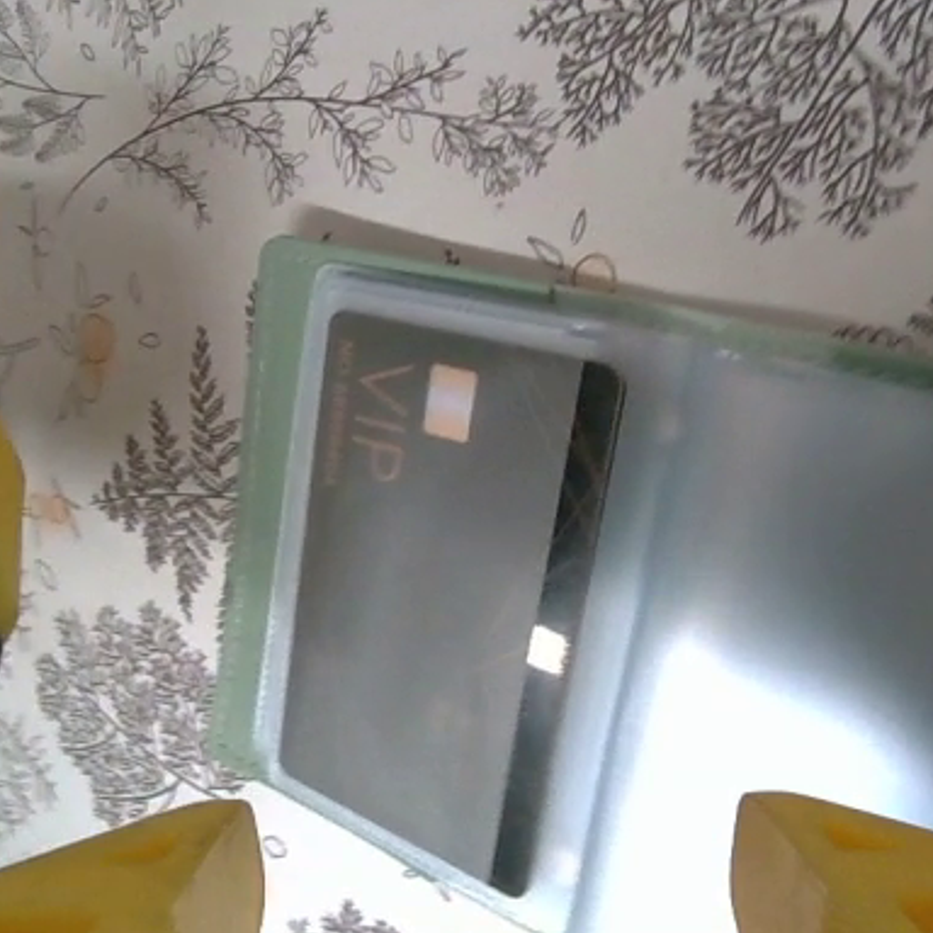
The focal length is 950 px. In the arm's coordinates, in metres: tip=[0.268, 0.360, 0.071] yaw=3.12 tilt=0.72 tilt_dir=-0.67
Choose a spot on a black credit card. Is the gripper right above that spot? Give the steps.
Black credit card: at (465, 448)
Going straight down, the gripper lands at: (702, 714)
Error right in the image ~ -0.035 m
Error up in the image ~ 0.039 m
Image right, in the arm's axes = (cos(yaw), sin(yaw)) = (cos(3.12), sin(3.12)) = (-1.000, 0.022)
Image up, in the arm's axes = (-sin(yaw), cos(yaw)) = (-0.022, -1.000)
Move = error right * image right + error up * image up = -0.035 * (-1.000, 0.022) + 0.039 * (-0.022, -1.000) = (0.034, -0.040) m
Target = tip + move = (0.268, 0.360) + (0.034, -0.040) = (0.302, 0.320) m
Distance to move = sqrt(0.034**2 + (-0.040)**2) = 0.052 m
Lined up (within 0.02 m)? 0.052 >= 0.02, so no
